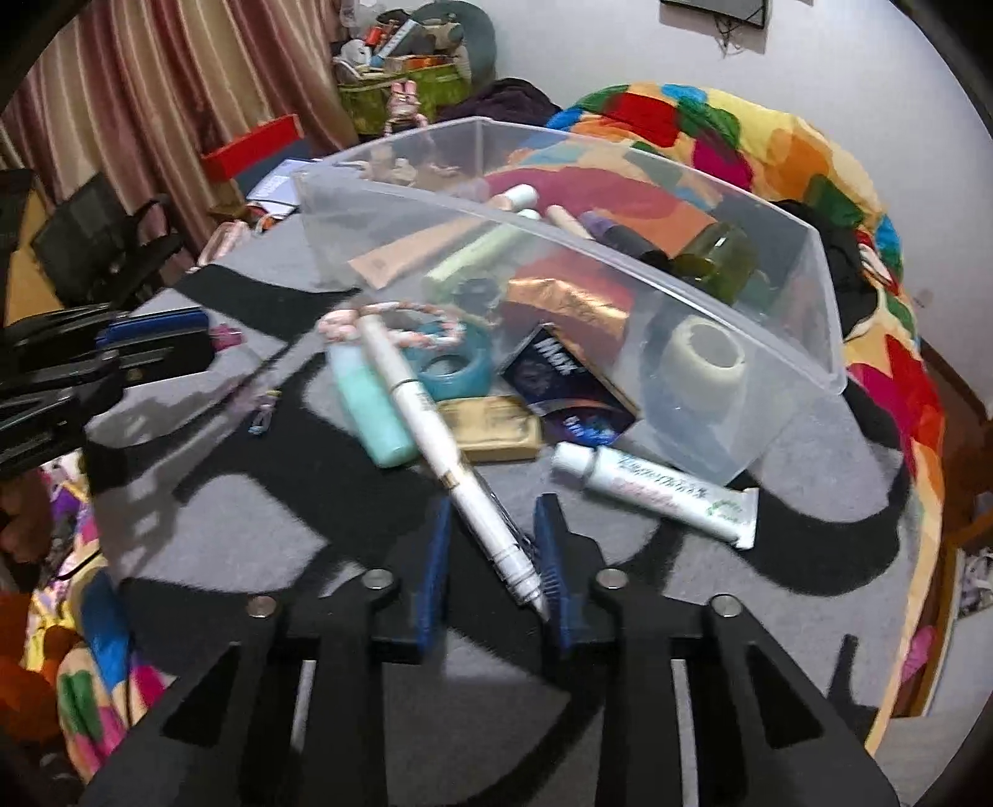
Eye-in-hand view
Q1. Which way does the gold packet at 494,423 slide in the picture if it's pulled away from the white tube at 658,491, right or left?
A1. left

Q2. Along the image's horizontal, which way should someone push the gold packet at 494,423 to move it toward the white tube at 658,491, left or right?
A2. right

